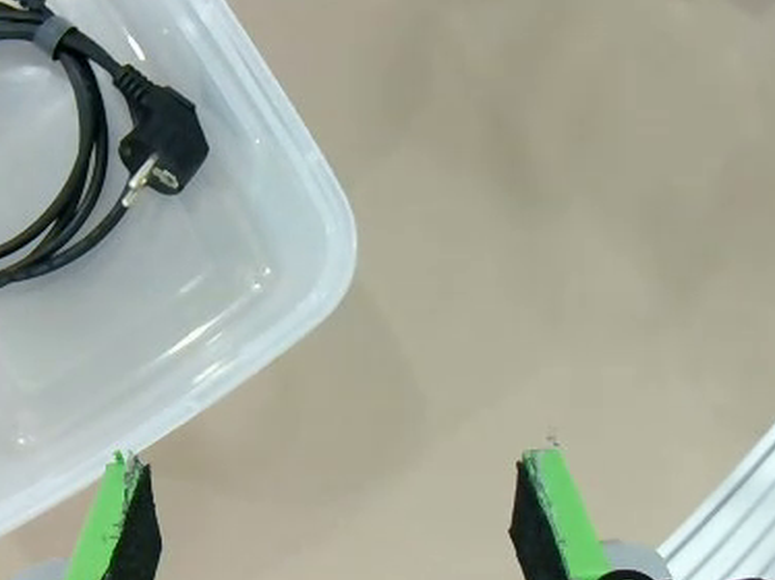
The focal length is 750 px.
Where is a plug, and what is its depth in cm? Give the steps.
Pixel: (164, 150)
Opposite edges: (160, 86), (166, 193)
Size in pixels = sqrt((166 - 160)^2 + (193 - 86)^2) = 107 px
Real size: about 5.1 cm
Depth = focal length * real size / size in pixels = 750 * 5.1 / 107 = 35.7 cm
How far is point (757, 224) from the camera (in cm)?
42.8
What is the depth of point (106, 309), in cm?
36.0
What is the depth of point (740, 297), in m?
0.421
